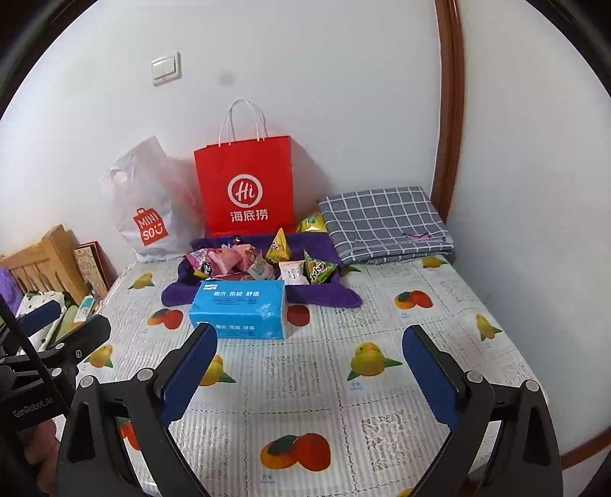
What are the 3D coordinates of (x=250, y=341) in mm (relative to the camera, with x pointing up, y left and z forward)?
(-133, 97, 357)

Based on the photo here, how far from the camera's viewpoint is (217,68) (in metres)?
0.41

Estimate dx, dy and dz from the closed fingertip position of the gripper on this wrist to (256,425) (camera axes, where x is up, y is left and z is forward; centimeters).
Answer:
(-17.3, 6.9, 10.9)

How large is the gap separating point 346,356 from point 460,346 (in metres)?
0.20

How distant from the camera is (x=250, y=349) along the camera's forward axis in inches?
13.53

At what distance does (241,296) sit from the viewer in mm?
361

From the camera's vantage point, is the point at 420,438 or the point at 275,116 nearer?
the point at 420,438

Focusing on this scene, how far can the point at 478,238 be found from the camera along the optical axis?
0.54 metres

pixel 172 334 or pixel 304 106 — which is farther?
pixel 304 106

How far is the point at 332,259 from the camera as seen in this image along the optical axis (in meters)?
0.50

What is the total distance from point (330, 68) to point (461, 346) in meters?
0.68

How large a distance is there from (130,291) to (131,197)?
232mm

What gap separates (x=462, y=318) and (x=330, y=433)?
0.31 meters

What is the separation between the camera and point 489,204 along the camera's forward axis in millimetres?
478

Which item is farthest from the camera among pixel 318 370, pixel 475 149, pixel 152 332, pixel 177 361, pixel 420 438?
pixel 475 149

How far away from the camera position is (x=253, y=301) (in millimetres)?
351

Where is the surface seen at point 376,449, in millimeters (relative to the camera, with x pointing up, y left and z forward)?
(-228, -79, 206)

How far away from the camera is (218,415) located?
0.24 m

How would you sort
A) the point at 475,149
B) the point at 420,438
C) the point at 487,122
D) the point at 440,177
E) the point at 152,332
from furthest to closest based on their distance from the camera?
the point at 440,177 → the point at 475,149 → the point at 487,122 → the point at 152,332 → the point at 420,438

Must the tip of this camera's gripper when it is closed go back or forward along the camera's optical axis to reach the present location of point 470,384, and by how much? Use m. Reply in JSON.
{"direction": "back", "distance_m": 0.070}

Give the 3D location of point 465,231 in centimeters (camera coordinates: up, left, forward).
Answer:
(8.6, -46.9, 59.8)

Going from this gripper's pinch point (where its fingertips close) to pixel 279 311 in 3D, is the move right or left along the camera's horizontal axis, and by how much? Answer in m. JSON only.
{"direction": "left", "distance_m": 0.047}

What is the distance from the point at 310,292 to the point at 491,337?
0.35 metres

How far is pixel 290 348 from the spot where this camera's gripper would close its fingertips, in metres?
0.24

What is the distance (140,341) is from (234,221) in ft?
1.20

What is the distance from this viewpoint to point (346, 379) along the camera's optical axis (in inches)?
11.65

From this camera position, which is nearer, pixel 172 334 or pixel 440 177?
pixel 172 334
